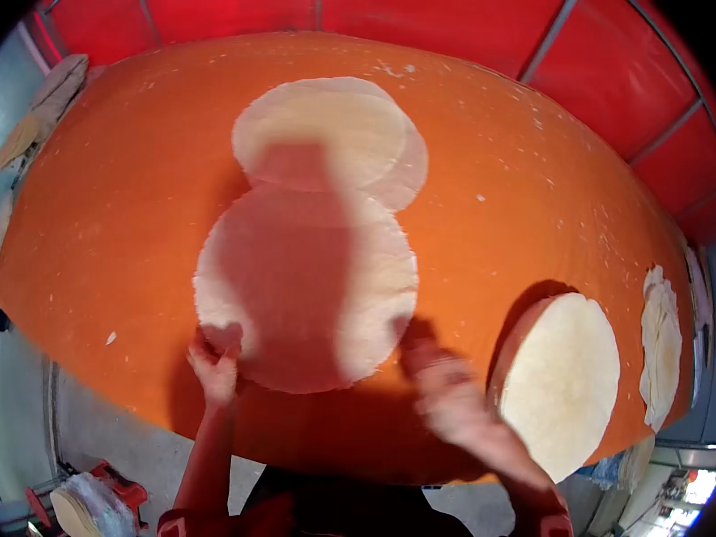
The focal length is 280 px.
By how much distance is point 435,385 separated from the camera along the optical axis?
27.0cm

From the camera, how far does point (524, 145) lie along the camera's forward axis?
0.621 metres

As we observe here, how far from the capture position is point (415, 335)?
16.92 inches

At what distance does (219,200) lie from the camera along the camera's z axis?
45.7 centimetres

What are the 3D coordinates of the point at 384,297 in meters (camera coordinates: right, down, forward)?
(0.042, 0.046, 0.441)

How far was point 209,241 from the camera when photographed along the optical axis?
43.1cm

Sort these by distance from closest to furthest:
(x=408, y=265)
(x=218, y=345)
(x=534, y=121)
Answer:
(x=218, y=345) < (x=408, y=265) < (x=534, y=121)

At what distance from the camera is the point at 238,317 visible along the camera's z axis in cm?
40.2

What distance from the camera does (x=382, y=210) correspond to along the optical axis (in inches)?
19.16

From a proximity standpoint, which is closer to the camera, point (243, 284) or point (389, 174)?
point (243, 284)

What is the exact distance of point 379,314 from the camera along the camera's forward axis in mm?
430

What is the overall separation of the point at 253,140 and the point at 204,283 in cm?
31.0

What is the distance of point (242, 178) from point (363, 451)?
545 mm

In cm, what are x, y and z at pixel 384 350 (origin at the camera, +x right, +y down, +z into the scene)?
(4.2, 12.7, 41.4)

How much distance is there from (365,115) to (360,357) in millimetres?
503

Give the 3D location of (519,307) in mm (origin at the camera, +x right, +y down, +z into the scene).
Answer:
(318, 69, 466)

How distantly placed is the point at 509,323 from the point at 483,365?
0.304 ft

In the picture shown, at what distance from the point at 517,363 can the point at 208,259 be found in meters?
0.546

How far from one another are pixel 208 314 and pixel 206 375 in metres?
0.142

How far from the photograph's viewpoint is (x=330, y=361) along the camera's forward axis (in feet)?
1.312

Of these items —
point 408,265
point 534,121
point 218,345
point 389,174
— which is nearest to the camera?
point 218,345

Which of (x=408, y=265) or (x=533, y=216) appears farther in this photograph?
(x=533, y=216)

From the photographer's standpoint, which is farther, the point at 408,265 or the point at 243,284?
the point at 408,265
